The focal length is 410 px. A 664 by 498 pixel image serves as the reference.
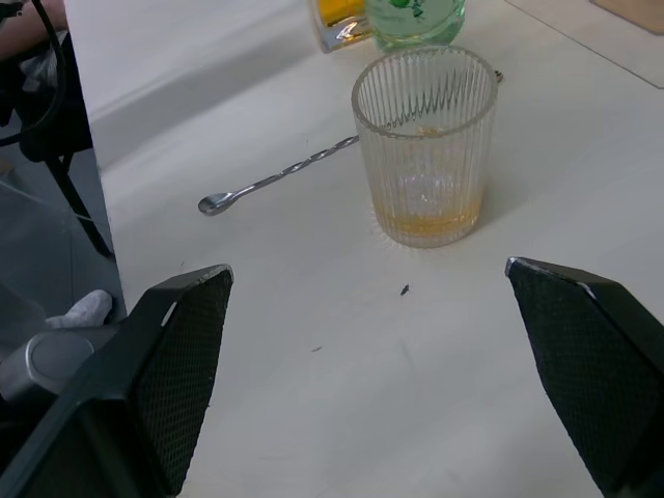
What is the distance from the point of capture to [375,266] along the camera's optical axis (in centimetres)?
25.4

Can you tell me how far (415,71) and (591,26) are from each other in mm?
207

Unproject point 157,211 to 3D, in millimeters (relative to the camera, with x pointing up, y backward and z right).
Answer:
(27, -314, -134)

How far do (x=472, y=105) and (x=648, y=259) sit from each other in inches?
5.03

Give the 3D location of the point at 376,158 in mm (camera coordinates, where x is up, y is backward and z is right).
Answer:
(44, -206, 22)

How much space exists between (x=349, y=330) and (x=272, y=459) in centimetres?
7.8

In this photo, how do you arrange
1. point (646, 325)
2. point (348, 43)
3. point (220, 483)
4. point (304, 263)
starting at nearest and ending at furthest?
point (646, 325) → point (220, 483) → point (304, 263) → point (348, 43)

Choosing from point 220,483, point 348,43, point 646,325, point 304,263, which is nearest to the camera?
point 646,325

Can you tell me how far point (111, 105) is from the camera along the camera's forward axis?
0.399 m

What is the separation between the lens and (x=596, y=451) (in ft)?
0.237

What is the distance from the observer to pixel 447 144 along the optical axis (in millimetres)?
183

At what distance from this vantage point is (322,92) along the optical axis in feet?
1.143

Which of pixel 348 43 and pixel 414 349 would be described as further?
pixel 348 43

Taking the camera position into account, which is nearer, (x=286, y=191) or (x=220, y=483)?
(x=220, y=483)

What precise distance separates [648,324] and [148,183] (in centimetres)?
34.0

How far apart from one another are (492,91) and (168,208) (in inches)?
9.47

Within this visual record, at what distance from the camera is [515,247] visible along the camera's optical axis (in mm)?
239

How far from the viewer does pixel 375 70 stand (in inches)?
8.27

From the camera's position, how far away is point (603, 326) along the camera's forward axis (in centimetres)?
6.9

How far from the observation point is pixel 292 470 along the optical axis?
0.663 ft

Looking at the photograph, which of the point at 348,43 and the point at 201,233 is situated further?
the point at 348,43

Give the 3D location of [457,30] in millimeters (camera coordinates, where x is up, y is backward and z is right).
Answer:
(181, -340, 105)

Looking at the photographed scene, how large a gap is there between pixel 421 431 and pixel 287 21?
0.400 m
